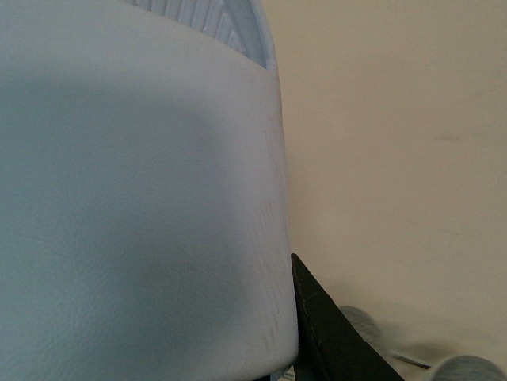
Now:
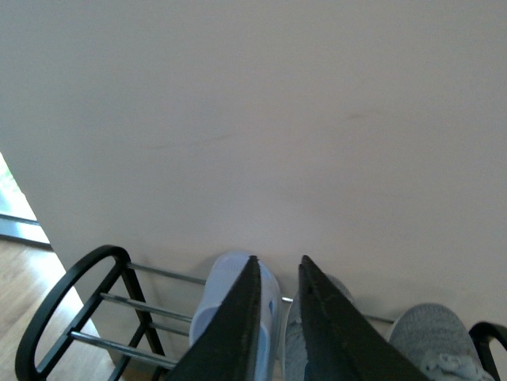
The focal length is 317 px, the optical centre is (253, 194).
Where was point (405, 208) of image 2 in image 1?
[492, 244]
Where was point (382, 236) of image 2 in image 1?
[448, 269]
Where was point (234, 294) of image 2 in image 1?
on the gripper
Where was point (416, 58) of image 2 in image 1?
out of view
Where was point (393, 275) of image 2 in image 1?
[447, 308]
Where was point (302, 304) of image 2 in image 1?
on the gripper
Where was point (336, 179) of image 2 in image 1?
[411, 198]
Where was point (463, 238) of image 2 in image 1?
out of view
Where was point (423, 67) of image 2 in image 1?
out of view
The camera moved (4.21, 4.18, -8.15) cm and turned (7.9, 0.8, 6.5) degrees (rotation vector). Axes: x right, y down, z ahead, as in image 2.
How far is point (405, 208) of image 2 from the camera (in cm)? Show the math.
In image 1: (492, 244)
Lens distortion: small
With the camera's turn undone = (492, 244) rotated by (-7.9, -0.8, -6.5) degrees = (498, 261)
Parallax in x = 498 − 405 = 93 px
Pixels from centre = 498 − 253 = 245 px
Depth = (focal length × move right − pixels from centre × move ahead) ÷ parallax = (317 × 4.21 − 245 × (-8.15)) ÷ 93 = (1334.57 − (-1996.75)) ÷ 93 = 3331.32 ÷ 93 = 35.8 cm
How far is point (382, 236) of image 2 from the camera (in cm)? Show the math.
In image 1: (448, 269)
Lens distortion: small
With the camera's turn undone = (448, 269) rotated by (-7.9, -0.8, -6.5) degrees = (459, 293)
Parallax in x = 459 − 382 = 77 px
Pixels from centre = 459 − 253 = 206 px
Depth = (focal length × move right − pixels from centre × move ahead) ÷ parallax = (317 × 4.21 − 206 × (-8.15)) ÷ 77 = (1334.57 − (-1678.9)) ÷ 77 = 3013.47 ÷ 77 = 39.1 cm
